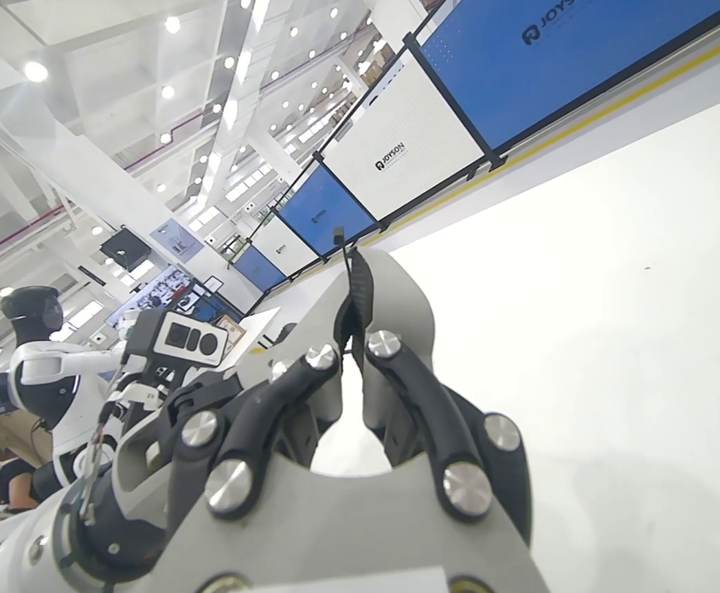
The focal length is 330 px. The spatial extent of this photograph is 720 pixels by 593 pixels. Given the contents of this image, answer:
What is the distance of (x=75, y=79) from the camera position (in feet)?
14.468

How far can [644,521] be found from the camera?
157 mm

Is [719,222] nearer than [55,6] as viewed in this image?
Yes

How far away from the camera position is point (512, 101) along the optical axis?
6.258 ft

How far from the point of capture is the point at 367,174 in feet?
9.574

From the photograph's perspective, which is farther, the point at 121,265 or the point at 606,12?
the point at 121,265

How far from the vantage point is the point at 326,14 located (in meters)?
6.526

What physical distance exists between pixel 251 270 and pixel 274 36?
193.53 inches

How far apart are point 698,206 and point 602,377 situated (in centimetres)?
16.8

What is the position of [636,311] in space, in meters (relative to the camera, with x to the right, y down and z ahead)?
(0.203, 0.009, 0.226)

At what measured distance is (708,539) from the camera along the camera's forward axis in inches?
5.46

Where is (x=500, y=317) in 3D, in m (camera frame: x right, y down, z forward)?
(0.147, 0.019, 0.321)

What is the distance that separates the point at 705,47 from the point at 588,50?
46.7 cm

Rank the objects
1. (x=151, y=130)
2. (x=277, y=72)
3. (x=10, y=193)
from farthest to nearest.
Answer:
1. (x=277, y=72)
2. (x=151, y=130)
3. (x=10, y=193)

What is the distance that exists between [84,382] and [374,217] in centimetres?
268.7

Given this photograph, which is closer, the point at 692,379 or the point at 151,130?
the point at 692,379

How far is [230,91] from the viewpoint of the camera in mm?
6284

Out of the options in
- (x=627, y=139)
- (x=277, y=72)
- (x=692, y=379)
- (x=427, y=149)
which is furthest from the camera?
(x=277, y=72)

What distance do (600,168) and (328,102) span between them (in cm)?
785.3

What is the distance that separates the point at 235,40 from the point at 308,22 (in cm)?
181.1

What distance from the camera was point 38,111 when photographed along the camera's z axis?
12.984 feet

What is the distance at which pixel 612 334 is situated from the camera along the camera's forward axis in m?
0.228

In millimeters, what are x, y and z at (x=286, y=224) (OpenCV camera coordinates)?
(-932, -992, 4056)
